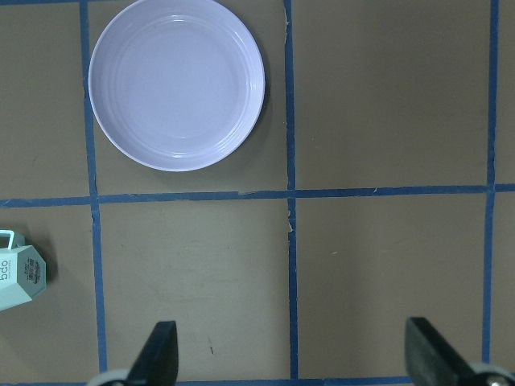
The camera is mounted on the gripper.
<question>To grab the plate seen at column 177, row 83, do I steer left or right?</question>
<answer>left</answer>
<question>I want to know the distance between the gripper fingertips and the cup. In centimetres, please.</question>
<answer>37.5 centimeters</answer>
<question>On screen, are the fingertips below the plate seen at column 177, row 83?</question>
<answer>yes</answer>
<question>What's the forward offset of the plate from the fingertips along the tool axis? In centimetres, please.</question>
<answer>30.6 centimeters</answer>
